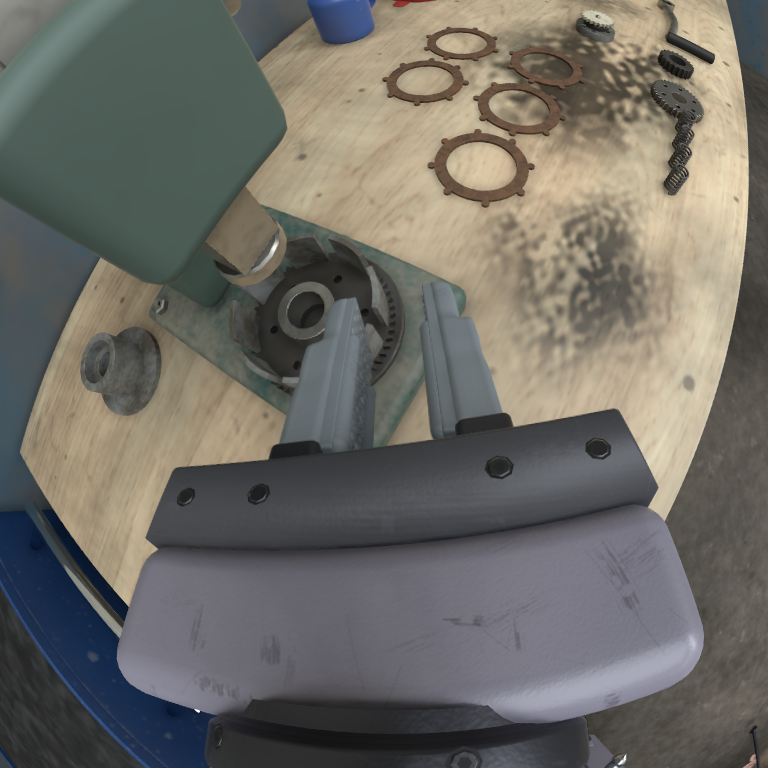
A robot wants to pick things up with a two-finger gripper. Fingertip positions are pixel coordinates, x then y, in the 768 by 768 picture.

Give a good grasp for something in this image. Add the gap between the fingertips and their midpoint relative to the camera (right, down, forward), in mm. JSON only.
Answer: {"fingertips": [[97, 403], [126, 323]], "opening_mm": 87, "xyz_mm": [-273, -21, 318]}

